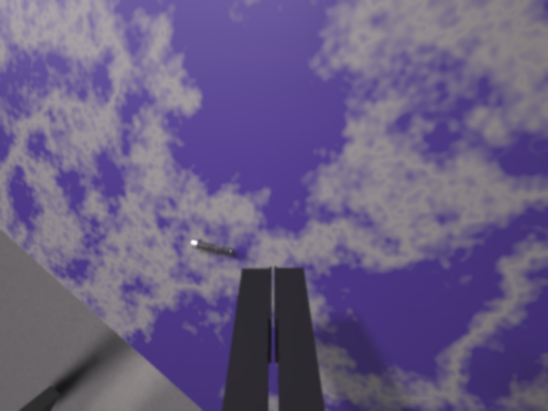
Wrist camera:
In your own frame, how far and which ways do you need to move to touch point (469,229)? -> 9.3 cm to the right / 1.8 cm up / 2.0 cm forward
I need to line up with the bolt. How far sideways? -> 3.2 cm to the left
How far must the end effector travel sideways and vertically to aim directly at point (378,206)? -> 5.3 cm to the right / 2.3 cm up
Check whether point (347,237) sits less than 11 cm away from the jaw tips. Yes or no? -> yes
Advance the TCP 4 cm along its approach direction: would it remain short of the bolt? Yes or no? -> yes
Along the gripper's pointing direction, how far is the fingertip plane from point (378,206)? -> 3.4 cm
